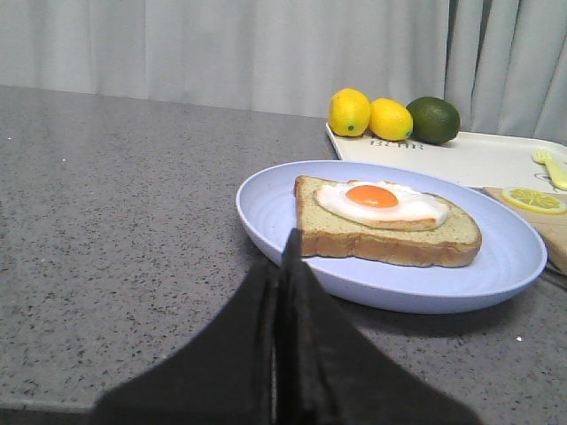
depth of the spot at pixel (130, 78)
Its depth is about 29.6 inches.
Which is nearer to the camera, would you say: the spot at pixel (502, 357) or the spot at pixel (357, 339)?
The spot at pixel (357, 339) is nearer the lens.
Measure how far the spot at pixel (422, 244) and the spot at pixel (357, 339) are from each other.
Approximately 9.5 inches.
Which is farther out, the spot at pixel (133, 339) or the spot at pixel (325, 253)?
The spot at pixel (325, 253).
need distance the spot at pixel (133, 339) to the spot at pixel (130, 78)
The distance is about 24.5 inches.
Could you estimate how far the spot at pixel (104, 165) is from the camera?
It's 17.8 inches away.
